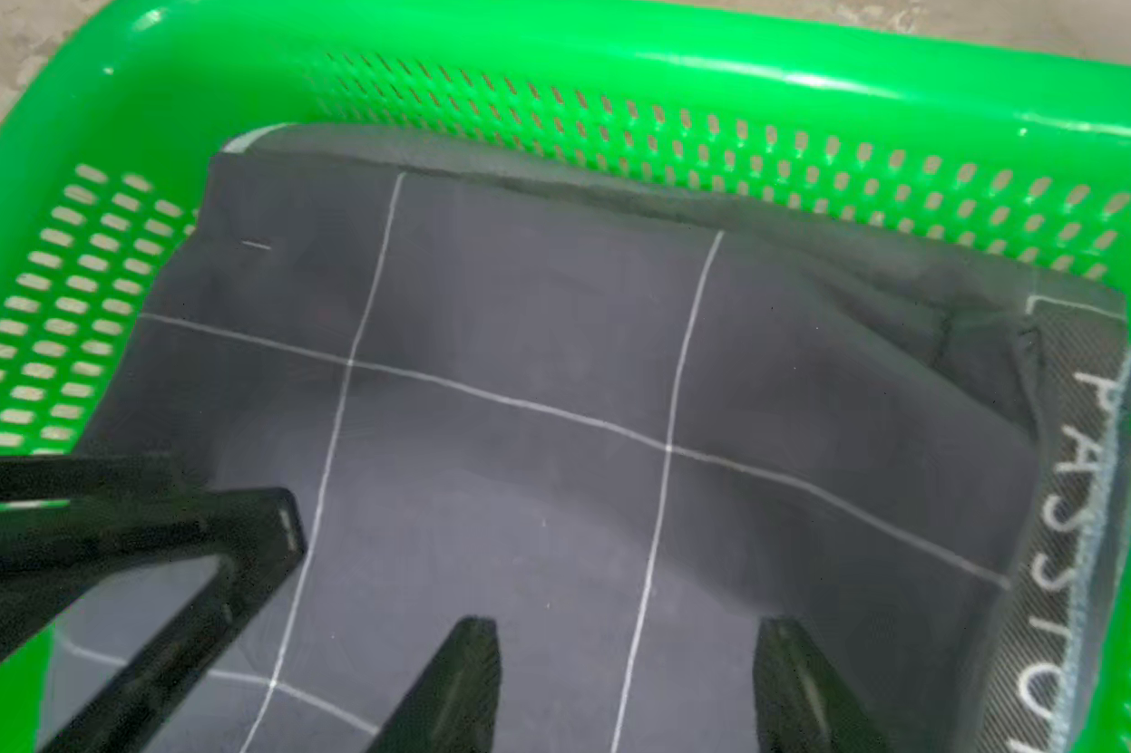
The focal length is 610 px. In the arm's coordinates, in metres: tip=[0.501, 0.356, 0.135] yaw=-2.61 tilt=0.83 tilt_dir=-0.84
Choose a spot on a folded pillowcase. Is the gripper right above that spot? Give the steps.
Folded pillowcase: at (568, 383)
Spot straight below the gripper: (677, 621)
Offset right in the image ≈ -0.027 m
Offset up in the image ≈ 0.053 m
Image right, in the arm's axes = (cos(yaw), sin(yaw)) = (cos(-2.61), sin(-2.61)) = (-0.862, -0.507)
Image up, in the arm's axes = (-sin(yaw), cos(yaw)) = (0.507, -0.862)
Move = offset right × image right + offset up × image up = -0.027 × (-0.862, -0.507) + 0.053 × (0.507, -0.862) = (0.050, -0.032) m
New position = tip + move = (0.501, 0.356) + (0.050, -0.032) = (0.551, 0.324) m
Length of the move = √(0.050² + (-0.032)²) = 0.059 m
Lined up (within 0.02 m)? 0.059 ≥ 0.02, so no
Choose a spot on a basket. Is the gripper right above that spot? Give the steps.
Basket: at (707, 53)
Spot straight below the gripper: (677, 621)
Offset right in the image ≈ 0.015 m
Offset up in the image ≈ 0.115 m
Image right, in the arm's axes = (cos(yaw), sin(yaw)) = (cos(-2.61), sin(-2.61)) = (-0.862, -0.507)
Image up, in the arm's axes = (-sin(yaw), cos(yaw)) = (0.507, -0.862)
Move = offset right × image right + offset up × image up = 0.015 × (-0.862, -0.507) + 0.115 × (0.507, -0.862) = (0.045, -0.107) m
New position = tip + move = (0.501, 0.356) + (0.045, -0.107) = (0.546, 0.249) m
Length of the move = √(0.045² + (-0.107)²) = 0.116 m
Lined up (within 0.02 m)? 0.116 ≥ 0.02, so no
